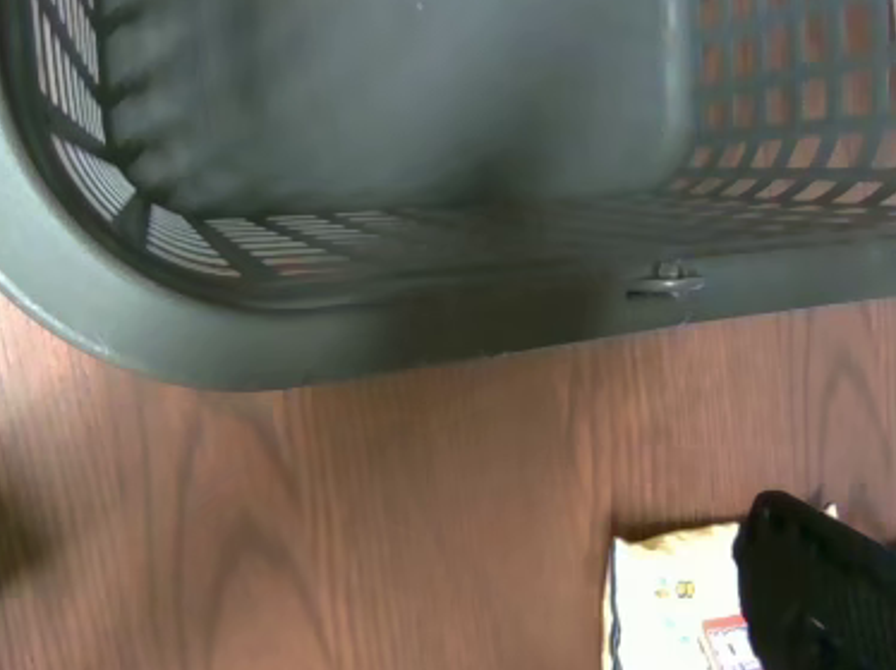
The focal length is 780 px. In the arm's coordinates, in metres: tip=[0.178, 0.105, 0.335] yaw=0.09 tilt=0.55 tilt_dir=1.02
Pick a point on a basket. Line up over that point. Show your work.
Basket: at (374, 99)
Where the gripper would land: (223, 407)
Gap right in the picture: about 0.126 m
Gap up in the picture: about 0.118 m
Picture right, in the arm's axes = (cos(yaw), sin(yaw)) = (cos(0.09), sin(0.09)) = (0.996, 0.090)
Picture up, in the arm's axes = (-sin(yaw), cos(yaw)) = (-0.090, 0.996)
Move = gap right * picture right + gap up * picture up = 0.126 * (0.996, 0.090) + 0.118 * (-0.090, 0.996) = (0.115, 0.129) m
New position = tip + move = (0.178, 0.105) + (0.115, 0.129) = (0.293, 0.234) m
Length of the move = sqrt(0.115^2 + 0.129^2) = 0.173 m
Lined up already (within 0.02 m)? 0.173 >= 0.02, so no
